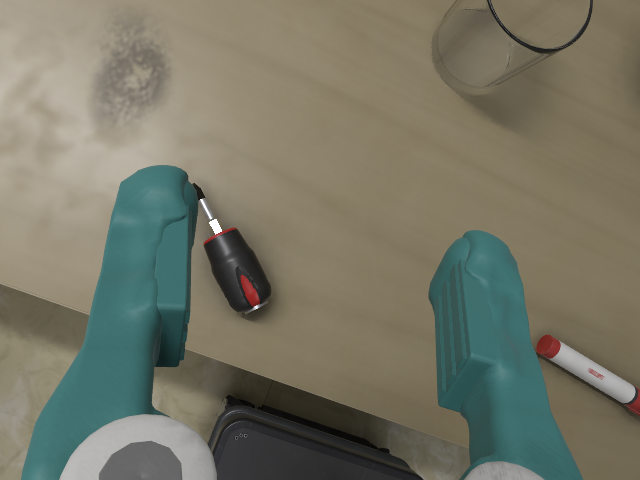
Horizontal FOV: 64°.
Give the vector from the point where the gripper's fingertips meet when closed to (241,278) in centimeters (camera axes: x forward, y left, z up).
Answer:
(21.4, 5.2, -2.6)

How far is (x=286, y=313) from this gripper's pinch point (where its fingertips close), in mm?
255

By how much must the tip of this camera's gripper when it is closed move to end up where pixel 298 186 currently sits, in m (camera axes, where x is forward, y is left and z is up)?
(0.258, 0.016, 0.040)

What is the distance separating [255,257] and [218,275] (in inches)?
1.08

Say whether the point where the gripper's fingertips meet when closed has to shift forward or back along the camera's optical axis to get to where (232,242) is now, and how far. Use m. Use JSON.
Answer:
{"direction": "forward", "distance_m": 0.218}

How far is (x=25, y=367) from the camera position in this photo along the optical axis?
1.02m

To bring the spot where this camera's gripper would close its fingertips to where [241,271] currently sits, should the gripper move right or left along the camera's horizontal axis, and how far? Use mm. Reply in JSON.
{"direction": "left", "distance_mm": 52}

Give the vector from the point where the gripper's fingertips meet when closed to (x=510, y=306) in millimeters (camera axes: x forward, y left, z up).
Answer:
(-15, -40, -14)

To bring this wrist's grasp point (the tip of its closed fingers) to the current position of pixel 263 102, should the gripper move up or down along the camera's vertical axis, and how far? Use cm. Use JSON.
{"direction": "up", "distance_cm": 10.2}

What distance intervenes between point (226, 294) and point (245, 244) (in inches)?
1.41

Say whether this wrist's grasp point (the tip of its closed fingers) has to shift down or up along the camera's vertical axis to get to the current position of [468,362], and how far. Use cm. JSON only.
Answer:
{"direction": "down", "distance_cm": 2.3}

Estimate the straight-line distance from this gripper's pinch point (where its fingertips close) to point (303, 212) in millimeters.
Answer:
258

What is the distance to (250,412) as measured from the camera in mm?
945

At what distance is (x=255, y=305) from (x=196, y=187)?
3.60 inches

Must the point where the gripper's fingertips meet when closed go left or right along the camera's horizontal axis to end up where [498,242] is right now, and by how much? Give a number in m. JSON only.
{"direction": "right", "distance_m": 0.040}

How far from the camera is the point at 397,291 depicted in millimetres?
392

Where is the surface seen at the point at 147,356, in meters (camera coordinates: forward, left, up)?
(0.077, 0.026, -0.018)

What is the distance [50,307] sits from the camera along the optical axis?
40.79 inches

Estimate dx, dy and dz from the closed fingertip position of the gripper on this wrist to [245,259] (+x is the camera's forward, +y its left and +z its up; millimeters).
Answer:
(216, 50, -13)

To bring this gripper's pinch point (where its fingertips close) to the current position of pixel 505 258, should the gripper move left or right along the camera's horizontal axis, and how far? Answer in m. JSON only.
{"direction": "right", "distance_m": 0.041}
